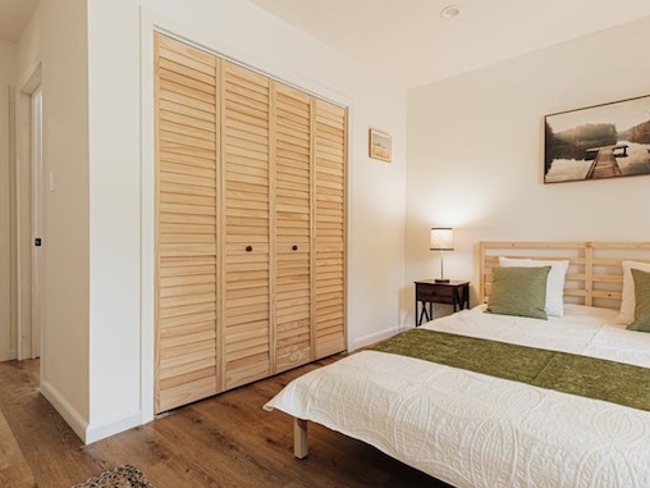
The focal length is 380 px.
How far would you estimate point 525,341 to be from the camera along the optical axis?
2.04 m

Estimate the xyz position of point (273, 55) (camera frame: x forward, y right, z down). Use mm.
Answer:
(2847, -369, -1383)

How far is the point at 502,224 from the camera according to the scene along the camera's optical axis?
3.37 meters

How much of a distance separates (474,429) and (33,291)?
366 cm

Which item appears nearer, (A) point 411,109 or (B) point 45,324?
(B) point 45,324

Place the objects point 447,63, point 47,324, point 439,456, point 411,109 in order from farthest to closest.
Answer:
1. point 411,109
2. point 447,63
3. point 47,324
4. point 439,456

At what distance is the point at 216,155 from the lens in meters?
2.53

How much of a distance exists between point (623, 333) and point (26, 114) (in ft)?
15.4

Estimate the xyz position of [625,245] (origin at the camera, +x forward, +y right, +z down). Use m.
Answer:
(2.66, 2.27, 0.01)

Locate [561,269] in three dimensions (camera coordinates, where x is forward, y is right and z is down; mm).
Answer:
(2808, 1863, 202)

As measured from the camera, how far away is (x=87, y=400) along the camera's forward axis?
2.06 metres

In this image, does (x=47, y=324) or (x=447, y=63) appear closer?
(x=47, y=324)

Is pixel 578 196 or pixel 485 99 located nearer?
pixel 578 196

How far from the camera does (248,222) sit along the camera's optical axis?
107 inches

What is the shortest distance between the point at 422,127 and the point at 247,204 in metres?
2.26

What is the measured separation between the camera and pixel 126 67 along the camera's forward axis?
2.14 m

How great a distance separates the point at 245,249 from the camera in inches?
107

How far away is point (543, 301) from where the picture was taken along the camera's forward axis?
2.58m

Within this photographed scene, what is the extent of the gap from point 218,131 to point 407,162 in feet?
7.44

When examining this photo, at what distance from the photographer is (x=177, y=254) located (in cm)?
235

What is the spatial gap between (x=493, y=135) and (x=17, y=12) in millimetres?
3846

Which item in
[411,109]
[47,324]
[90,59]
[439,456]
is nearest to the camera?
[439,456]

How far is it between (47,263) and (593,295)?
3906mm
